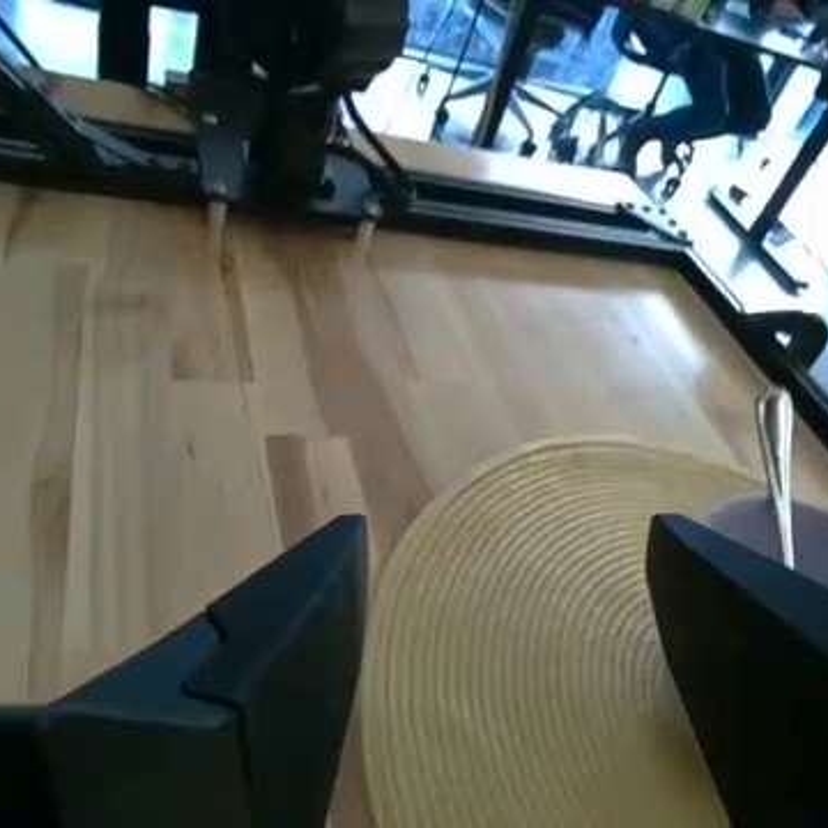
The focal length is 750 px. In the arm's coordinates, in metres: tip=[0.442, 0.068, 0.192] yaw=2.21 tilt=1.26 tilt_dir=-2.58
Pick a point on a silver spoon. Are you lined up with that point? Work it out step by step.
Silver spoon: pixel (773, 403)
Spot straight below the gripper: below the image
Error right in the image ~ 0.172 m
Error up in the image ~ 0.208 m
Image right, in the arm's axes = (cos(yaw), sin(yaw)) = (cos(2.21), sin(2.21)) = (-0.597, 0.803)
Image up, in the arm's axes = (-sin(yaw), cos(yaw)) = (-0.803, -0.597)
Move = error right * image right + error up * image up = 0.172 * (-0.597, 0.803) + 0.208 * (-0.803, -0.597) = (-0.270, 0.014) m
Goal = tip + move = (0.442, 0.068) + (-0.270, 0.014) = (0.172, 0.082) m
Distance to move = sqrt((-0.270)**2 + 0.014**2) = 0.270 m
Lined up (within 0.02 m)? 0.270 >= 0.02, so no
